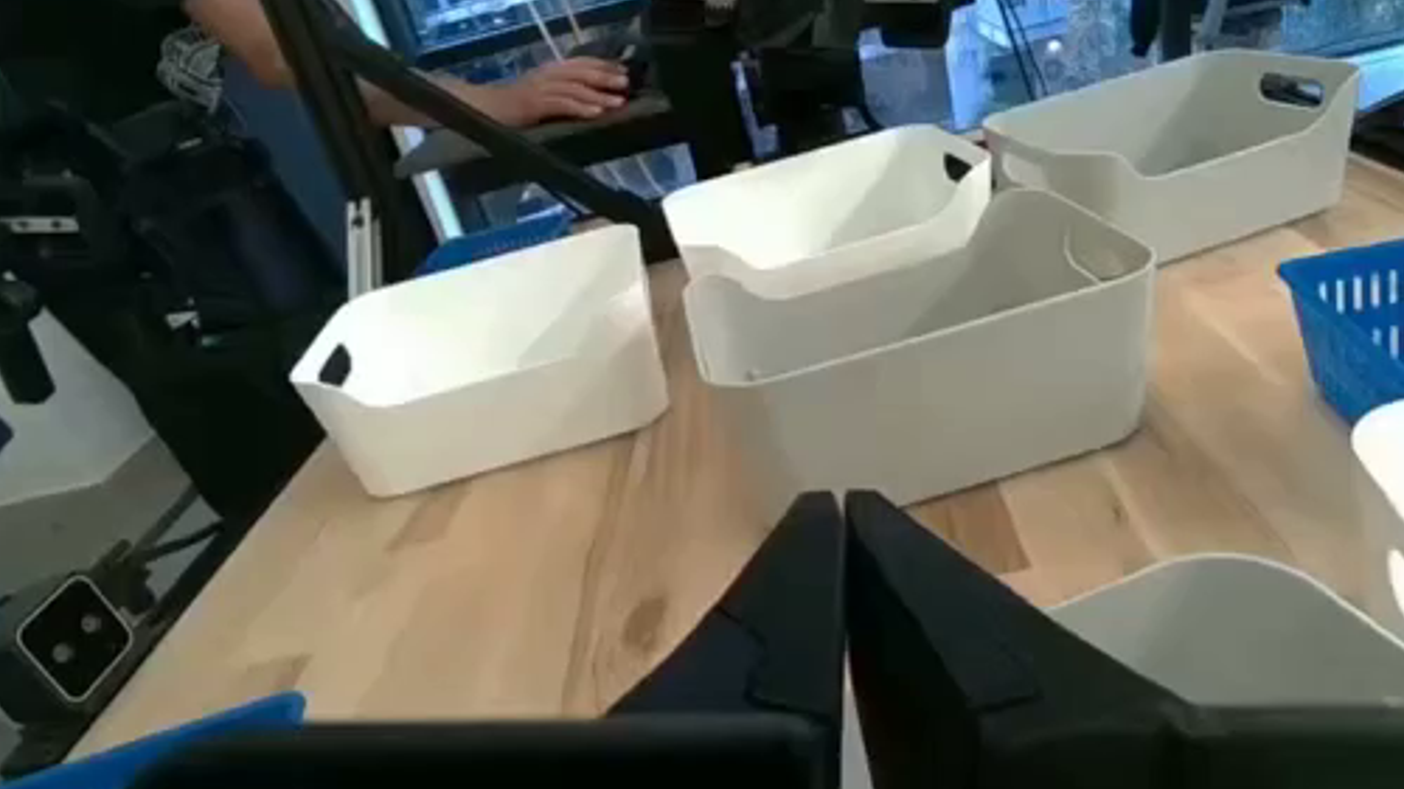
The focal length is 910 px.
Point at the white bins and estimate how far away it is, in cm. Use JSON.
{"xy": [489, 349], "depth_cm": 59.2}
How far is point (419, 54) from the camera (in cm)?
359.0
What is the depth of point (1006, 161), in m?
0.57
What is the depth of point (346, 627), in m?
0.41
